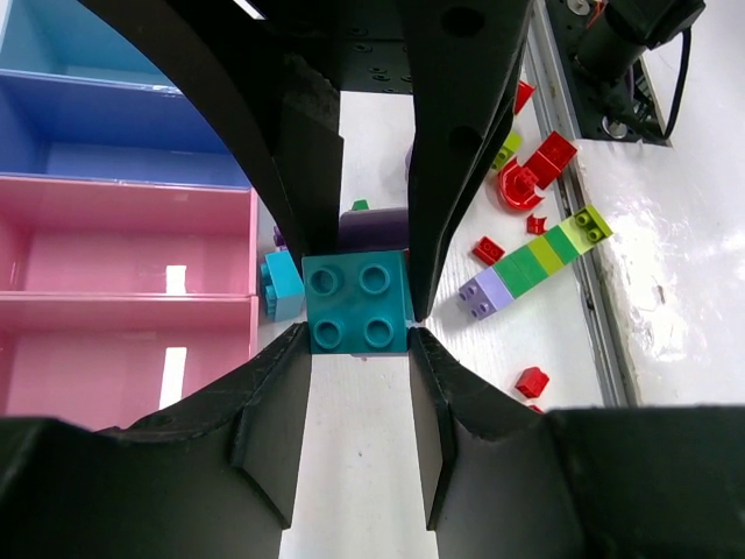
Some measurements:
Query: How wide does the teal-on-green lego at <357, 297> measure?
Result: The teal-on-green lego at <357, 297>: about 0.031 m.
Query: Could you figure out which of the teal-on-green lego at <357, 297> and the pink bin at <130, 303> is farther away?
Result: It's the pink bin.
